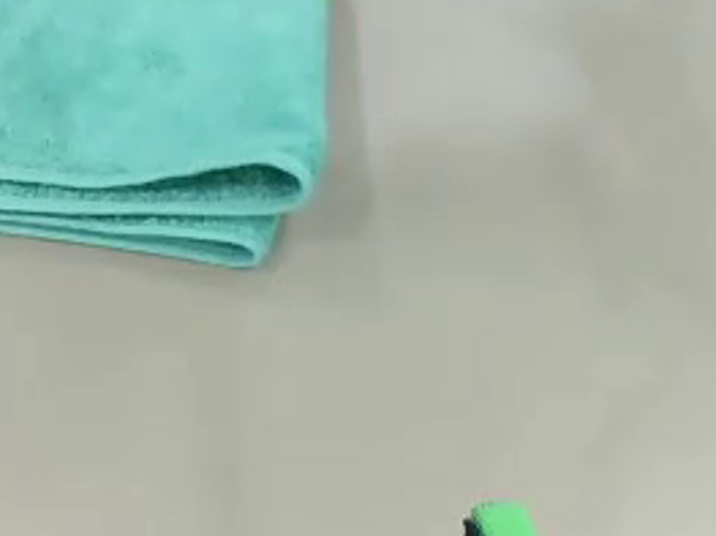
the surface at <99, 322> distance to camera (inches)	15
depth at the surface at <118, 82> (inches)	17
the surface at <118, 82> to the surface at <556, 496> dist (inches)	10
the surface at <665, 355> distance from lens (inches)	17
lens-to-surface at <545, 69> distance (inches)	19
